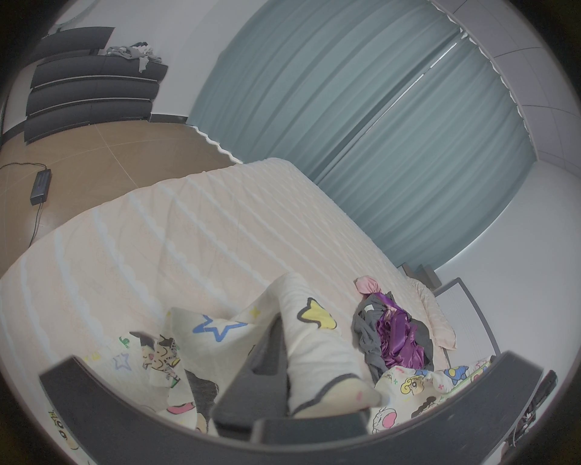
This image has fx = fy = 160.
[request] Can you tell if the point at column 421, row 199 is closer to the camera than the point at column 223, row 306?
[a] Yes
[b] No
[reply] b
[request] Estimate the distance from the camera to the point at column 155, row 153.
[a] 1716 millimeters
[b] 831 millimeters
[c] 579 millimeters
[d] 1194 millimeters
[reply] b
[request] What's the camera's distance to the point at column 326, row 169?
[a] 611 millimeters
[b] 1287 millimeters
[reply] b
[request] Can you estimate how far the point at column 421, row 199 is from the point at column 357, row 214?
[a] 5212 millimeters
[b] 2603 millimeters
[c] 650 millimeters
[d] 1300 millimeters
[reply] c
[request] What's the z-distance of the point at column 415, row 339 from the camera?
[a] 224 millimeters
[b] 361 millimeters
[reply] b
